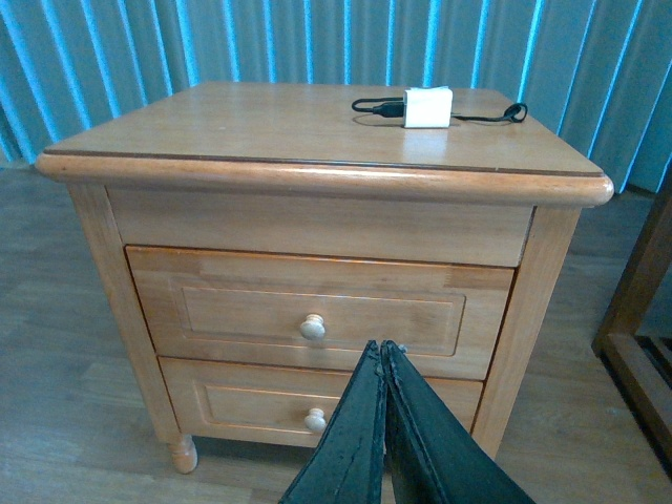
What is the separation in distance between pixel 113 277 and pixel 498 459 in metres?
0.616

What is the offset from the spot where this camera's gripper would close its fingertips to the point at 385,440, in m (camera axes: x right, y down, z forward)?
(0.001, 0.012, -0.023)

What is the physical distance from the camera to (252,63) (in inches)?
58.76

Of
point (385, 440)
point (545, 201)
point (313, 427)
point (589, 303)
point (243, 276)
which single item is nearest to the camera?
point (385, 440)

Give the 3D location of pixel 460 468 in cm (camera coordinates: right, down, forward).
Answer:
(1.8, 3.1, 6.2)

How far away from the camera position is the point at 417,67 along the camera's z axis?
4.815 ft

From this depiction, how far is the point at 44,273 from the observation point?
1.101 metres

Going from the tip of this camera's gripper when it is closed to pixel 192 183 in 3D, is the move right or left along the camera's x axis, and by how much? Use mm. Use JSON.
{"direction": "left", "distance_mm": 129}

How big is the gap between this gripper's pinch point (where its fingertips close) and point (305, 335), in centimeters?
32.7

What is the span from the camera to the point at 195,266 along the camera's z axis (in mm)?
411

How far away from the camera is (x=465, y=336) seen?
42.7 cm

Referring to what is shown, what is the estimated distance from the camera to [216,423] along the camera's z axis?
549 millimetres

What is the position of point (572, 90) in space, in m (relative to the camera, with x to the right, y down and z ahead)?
(0.858, -0.605, 1.505)

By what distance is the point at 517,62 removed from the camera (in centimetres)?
143.3

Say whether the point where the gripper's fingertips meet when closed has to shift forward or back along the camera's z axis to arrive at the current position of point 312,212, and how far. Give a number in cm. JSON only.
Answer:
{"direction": "forward", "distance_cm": 26.7}

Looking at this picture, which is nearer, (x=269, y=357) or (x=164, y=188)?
(x=164, y=188)

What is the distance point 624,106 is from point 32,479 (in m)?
1.945

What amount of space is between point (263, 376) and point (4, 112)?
6.223ft

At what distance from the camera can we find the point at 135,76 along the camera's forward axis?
60.19 inches

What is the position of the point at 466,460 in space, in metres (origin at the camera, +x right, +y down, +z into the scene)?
(0.020, 0.031, 0.063)

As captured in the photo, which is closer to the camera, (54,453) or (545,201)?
(545,201)

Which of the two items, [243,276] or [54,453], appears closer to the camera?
[243,276]

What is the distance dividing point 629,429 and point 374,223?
66.5cm

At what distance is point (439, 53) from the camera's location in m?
1.441

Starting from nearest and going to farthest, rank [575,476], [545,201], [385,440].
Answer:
[385,440] < [545,201] < [575,476]

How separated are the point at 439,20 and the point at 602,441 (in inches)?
51.45

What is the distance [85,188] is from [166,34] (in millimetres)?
1333
